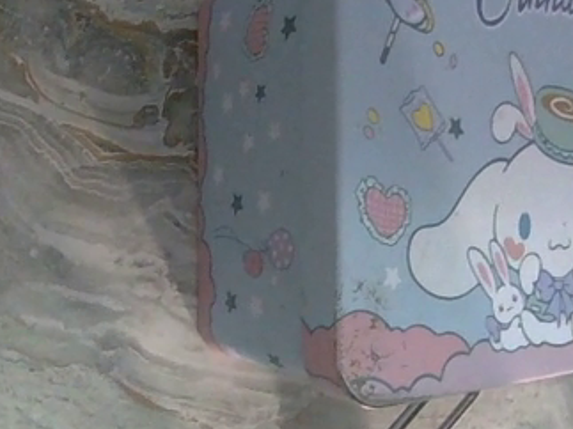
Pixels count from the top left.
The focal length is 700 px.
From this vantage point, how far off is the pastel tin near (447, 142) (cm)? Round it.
Approximately 19 cm
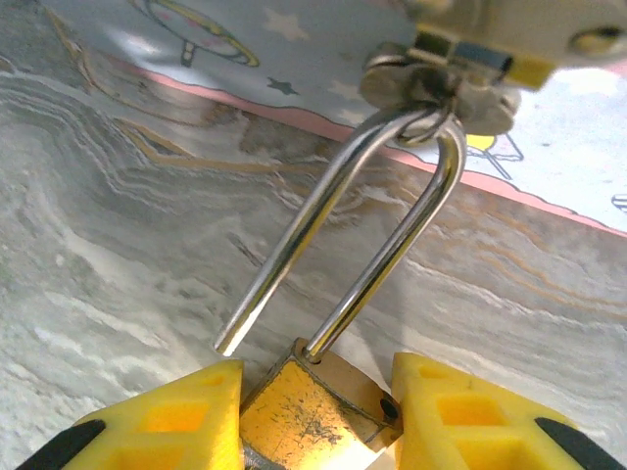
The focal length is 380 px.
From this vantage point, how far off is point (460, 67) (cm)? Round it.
Approximately 5 cm
